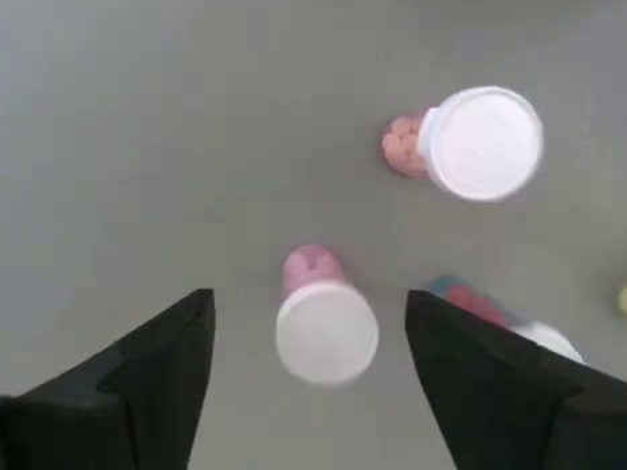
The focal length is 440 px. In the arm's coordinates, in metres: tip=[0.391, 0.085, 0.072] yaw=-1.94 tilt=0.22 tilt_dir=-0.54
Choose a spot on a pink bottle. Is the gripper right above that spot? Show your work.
Pink bottle: pixel (324, 321)
Going straight down, the gripper lands at: (311, 305)
Error right in the picture: about 0.003 m
Error up in the picture: about -0.004 m
Picture right, in the arm's axes = (cos(yaw), sin(yaw)) = (cos(-1.94), sin(-1.94)) = (-0.361, -0.933)
Picture up, in the arm's axes = (-sin(yaw), cos(yaw)) = (0.933, -0.361)
Move = error right * picture right + error up * picture up = 0.003 * (-0.361, -0.933) + (-0.004) * (0.933, -0.361) = (-0.005, -0.001) m
Goal = tip + move = (0.391, 0.085) + (-0.005, -0.001) = (0.386, 0.084) m
Length of the move = sqrt((-0.005)^2 + (-0.001)^2) = 0.005 m
Lined up (within 0.02 m)? 0.005 < 0.02, so yes
